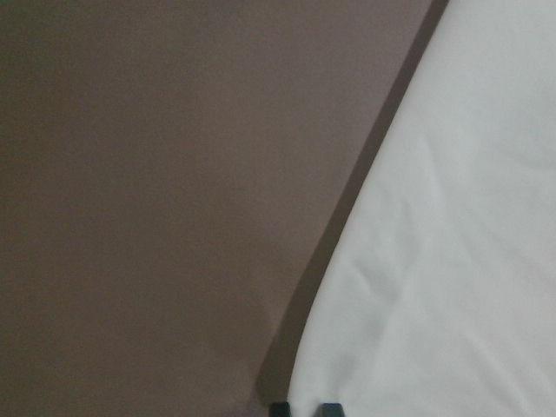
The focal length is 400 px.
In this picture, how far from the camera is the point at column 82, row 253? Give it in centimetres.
The depth is 16.0 cm.
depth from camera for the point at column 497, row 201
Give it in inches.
The camera is 7.0 in from the point at column 497, row 201.
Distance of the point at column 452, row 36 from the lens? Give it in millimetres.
Depth: 180 mm.
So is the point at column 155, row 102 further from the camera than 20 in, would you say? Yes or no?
no
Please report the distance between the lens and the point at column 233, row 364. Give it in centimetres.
Roughly 16.5 cm.
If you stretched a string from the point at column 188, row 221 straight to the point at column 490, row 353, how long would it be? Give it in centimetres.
I'd say 14.0 cm.
